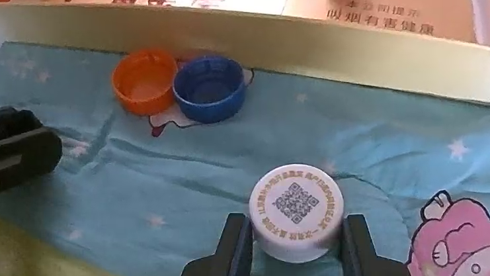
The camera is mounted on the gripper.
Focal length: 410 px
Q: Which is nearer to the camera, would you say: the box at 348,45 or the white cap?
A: The white cap.
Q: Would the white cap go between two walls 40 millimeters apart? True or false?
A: True.
